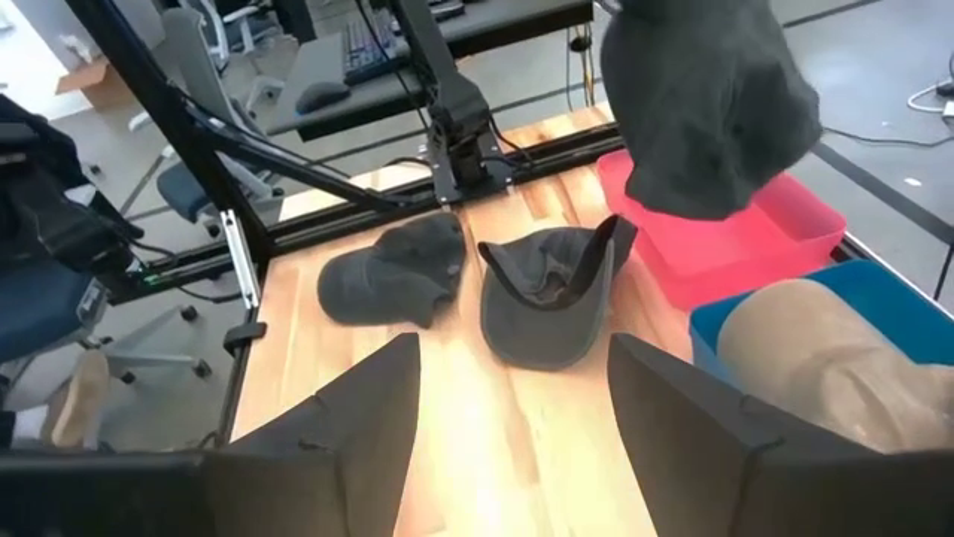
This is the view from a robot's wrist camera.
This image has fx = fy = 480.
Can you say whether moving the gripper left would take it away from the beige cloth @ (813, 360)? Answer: yes
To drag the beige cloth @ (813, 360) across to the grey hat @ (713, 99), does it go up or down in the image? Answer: up
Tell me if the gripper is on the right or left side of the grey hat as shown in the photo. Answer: left
